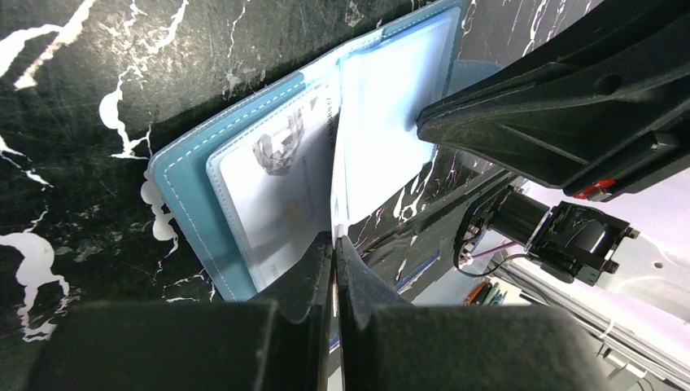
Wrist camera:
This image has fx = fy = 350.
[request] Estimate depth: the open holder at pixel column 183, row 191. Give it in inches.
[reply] Approx. 4.2 in.
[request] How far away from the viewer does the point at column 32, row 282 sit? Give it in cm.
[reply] Approx. 9.2 cm.
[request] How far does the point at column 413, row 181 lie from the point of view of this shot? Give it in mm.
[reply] Approx. 249 mm.
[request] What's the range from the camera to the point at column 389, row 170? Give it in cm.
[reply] Approx. 19.9 cm.
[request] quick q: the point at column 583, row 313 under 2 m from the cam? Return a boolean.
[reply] True
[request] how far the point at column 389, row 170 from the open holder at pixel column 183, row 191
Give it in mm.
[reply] Approx. 121 mm.
